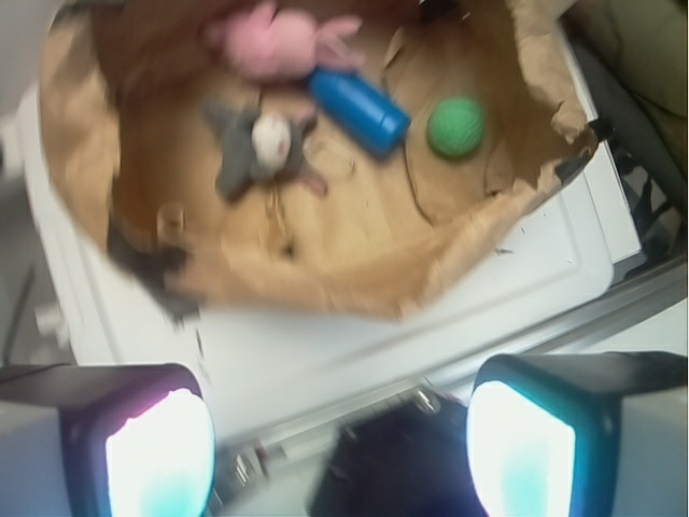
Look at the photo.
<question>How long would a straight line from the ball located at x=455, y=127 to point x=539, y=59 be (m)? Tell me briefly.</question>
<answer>About 0.075 m apart.</answer>
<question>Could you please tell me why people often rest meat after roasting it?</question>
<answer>Resting helps the meat keep more of its juices when it is sliced.</answer>
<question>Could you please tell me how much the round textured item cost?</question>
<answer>Sorry, the photo can't show that.</answer>
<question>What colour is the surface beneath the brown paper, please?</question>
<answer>It is white.</answer>
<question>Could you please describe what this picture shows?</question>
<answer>A gripper's two glowing fingers are seen above a white surface, where a few soft toys, a ball and a cylindrical object lie in an open brown paper bag or lining.</answer>
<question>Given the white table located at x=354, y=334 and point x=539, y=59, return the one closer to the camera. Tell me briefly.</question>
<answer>Point x=539, y=59, I think.</answer>
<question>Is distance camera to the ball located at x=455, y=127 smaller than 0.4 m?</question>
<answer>yep</answer>
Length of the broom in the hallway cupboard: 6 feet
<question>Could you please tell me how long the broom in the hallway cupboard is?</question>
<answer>The broom is 6 feet long.</answer>
